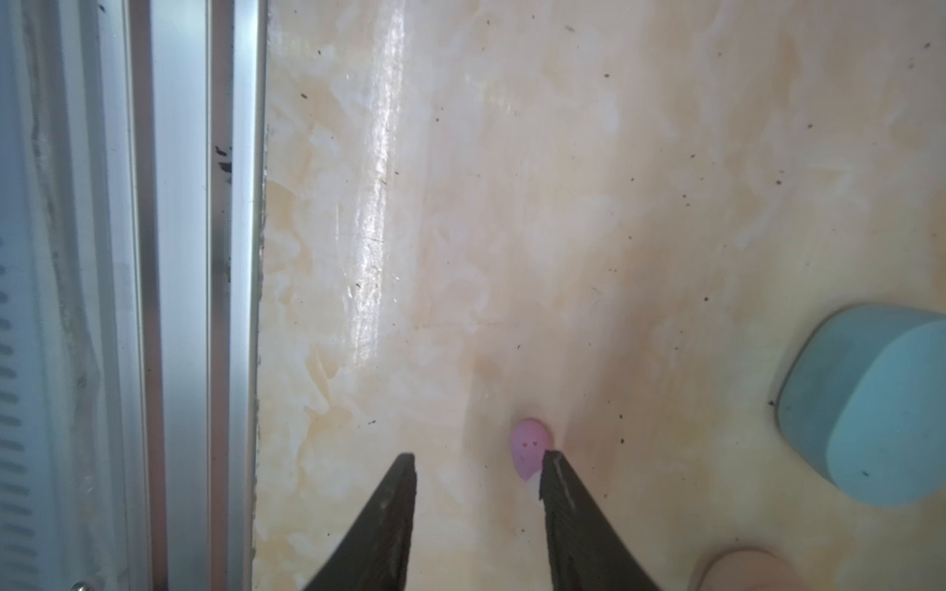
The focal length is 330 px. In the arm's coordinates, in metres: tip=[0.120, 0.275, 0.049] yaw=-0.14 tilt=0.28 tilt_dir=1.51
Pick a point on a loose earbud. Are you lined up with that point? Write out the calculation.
Loose earbud: at (529, 444)
Where the gripper would land: (479, 401)
Gap right in the picture ≈ 0.019 m
Gap up in the picture ≈ -0.014 m
Picture right, in the arm's axes = (cos(yaw), sin(yaw)) = (cos(-0.14), sin(-0.14)) = (0.990, -0.140)
Picture up, in the arm's axes = (-sin(yaw), cos(yaw)) = (0.140, 0.990)
Move = gap right · picture right + gap up · picture up = 0.019 · (0.990, -0.140) + (-0.014) · (0.140, 0.990) = (0.017, -0.017) m
Target = tip + move = (0.120, 0.275) + (0.017, -0.017) = (0.137, 0.258) m
Length of the move = √(0.017² + (-0.017)²) = 0.024 m
Lined up (within 0.02 m)? 0.024 ≥ 0.02, so no
